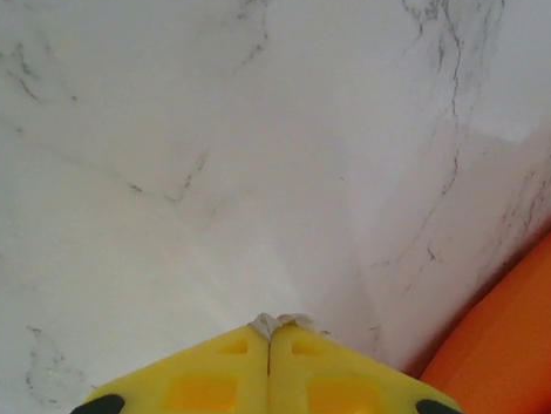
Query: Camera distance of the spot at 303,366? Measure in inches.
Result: About 2.9in
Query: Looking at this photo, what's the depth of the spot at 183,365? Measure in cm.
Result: About 7.4cm
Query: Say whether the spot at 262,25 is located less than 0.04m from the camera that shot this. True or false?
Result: False
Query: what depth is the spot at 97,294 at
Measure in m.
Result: About 0.098m
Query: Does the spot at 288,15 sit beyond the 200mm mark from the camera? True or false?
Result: False
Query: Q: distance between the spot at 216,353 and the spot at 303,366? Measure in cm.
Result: About 1.5cm
